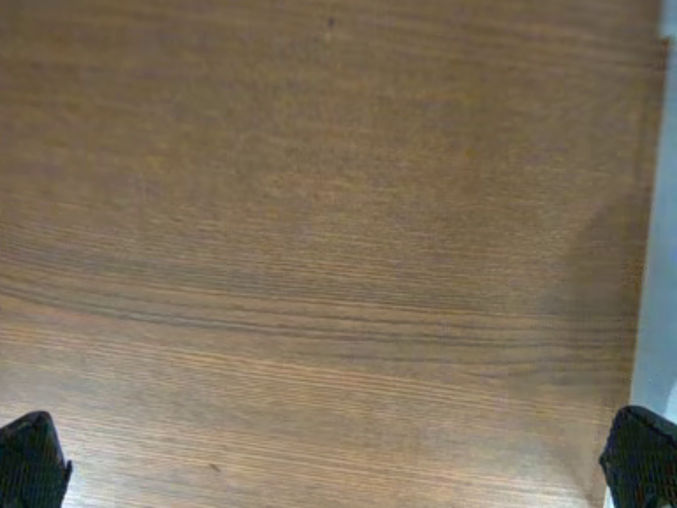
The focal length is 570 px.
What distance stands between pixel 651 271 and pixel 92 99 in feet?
1.053

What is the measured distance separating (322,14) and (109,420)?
0.256m

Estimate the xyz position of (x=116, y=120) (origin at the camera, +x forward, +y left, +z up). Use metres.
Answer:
(0.315, 0.123, 0.074)

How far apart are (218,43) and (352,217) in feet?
0.394

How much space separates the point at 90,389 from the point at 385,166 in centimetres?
20.8

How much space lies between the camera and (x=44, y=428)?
92 mm

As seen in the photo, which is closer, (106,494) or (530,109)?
(530,109)

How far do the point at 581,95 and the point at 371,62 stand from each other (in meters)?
0.114

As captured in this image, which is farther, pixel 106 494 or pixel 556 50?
pixel 106 494

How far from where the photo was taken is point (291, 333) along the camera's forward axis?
31.8cm

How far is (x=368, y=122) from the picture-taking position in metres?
0.309

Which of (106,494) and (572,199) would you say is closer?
(572,199)

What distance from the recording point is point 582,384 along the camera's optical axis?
0.313 meters

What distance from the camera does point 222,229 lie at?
1.038 ft

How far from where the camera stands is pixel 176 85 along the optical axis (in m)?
0.312

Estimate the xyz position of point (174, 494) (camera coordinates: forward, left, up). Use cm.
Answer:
(32.7, 9.3, -13.7)

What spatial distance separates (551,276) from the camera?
31.0 centimetres

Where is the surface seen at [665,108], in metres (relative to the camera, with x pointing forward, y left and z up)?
(0.301, -0.175, 0.078)

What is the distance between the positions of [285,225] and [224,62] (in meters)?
0.096

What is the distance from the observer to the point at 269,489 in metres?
0.325

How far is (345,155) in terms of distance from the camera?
31.1 centimetres
